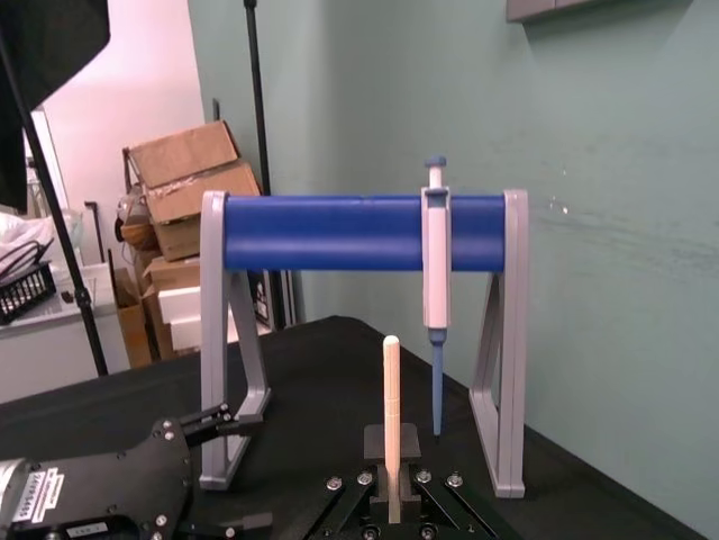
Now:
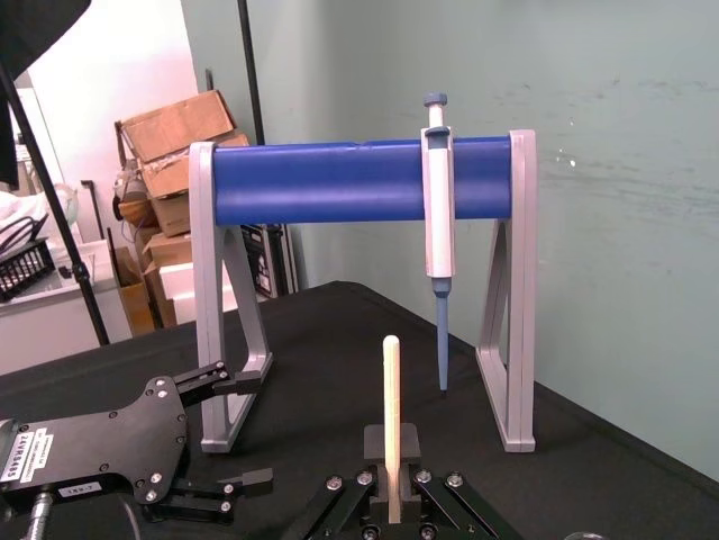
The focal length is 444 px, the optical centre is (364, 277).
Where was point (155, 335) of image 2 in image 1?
[155, 367]
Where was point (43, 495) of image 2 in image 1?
[52, 535]
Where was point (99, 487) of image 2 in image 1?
[105, 528]
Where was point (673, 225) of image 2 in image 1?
[660, 275]
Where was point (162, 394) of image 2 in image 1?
[169, 436]
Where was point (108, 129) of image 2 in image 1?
[115, 155]
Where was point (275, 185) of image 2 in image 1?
[283, 234]
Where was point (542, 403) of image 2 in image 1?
[531, 447]
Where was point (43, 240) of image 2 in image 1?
[46, 263]
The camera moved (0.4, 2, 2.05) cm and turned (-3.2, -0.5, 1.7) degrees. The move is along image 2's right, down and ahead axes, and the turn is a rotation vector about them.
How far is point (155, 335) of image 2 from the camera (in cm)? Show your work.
Same point in image 1: (155, 367)
Lens distortion: small
Without the rotation = (155, 367) rotated by (3.2, 0.5, -1.7) degrees = (164, 347)
Disparity in y = 347 - 335 = 12 px
Pixels from centre = 347 - 277 = 70 px
Depth = (focal length * move down - pixels from centre * move ahead) / disparity = (444 * 2 - 70 * 2.05) / 12 = (888 - 143.5) / 12 = 744.5 / 12 = 62.0 cm
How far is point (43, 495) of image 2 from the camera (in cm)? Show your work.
Same point in image 1: (52, 535)
Lens distortion: small
Without the rotation = (52, 535) rotated by (3.2, 0.5, -1.7) degrees = (74, 510)
Disparity in x = 74 - 43 = 31 px
Pixels from centre = 74 - 364 = -290 px
Depth = (focal length * move right - pixels from centre * move ahead) / disparity = (444 * 0.4 - (-290) * 2.05) / 31 = (177.6 - (-594.5)) / 31 = 772.1 / 31 = 24.9 cm
